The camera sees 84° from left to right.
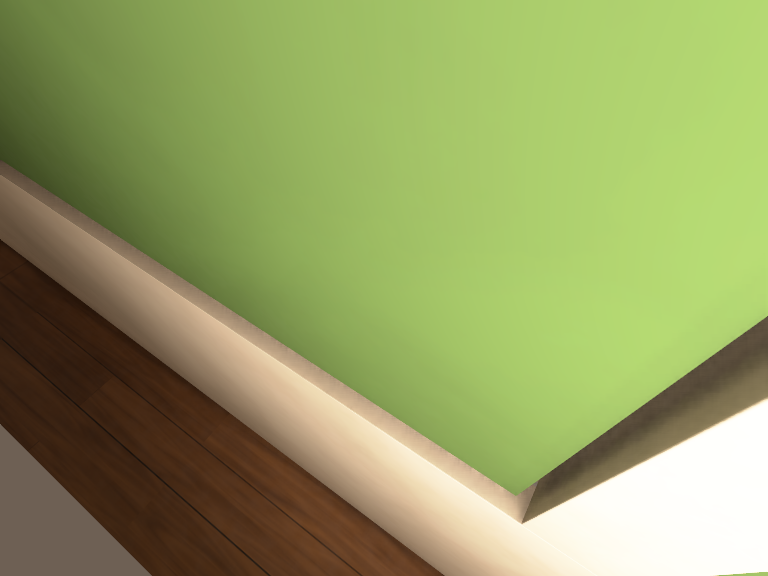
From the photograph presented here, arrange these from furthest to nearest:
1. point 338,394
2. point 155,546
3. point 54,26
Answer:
point 155,546 > point 338,394 > point 54,26

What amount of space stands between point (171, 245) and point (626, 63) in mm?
612

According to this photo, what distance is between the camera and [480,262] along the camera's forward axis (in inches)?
10.86

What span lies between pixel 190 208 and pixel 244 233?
8.9cm

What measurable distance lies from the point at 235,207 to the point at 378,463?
50.9 cm

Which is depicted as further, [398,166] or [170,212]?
[170,212]

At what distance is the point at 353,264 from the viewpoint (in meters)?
0.367

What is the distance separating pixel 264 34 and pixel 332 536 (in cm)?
133.3

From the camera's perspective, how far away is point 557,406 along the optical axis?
33.9 cm

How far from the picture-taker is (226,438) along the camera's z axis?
140.5cm

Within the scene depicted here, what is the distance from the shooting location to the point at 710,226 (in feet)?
0.593

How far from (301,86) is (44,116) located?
0.500m

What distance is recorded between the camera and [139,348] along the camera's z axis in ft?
5.221

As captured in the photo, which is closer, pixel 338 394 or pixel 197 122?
pixel 197 122

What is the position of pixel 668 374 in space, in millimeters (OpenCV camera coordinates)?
(168, 51, 250)

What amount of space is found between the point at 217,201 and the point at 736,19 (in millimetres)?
412

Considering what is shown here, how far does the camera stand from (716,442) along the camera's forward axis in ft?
0.779

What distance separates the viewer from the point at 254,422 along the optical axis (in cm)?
126.4

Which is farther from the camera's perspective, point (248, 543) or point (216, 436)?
point (216, 436)

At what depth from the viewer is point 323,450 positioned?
0.937 m

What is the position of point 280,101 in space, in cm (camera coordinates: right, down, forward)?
(-6.8, -12.3, 27.9)

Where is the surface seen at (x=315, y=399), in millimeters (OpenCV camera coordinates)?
(-109, 177, 674)

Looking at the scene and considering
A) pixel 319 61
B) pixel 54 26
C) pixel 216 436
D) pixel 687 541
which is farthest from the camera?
pixel 216 436
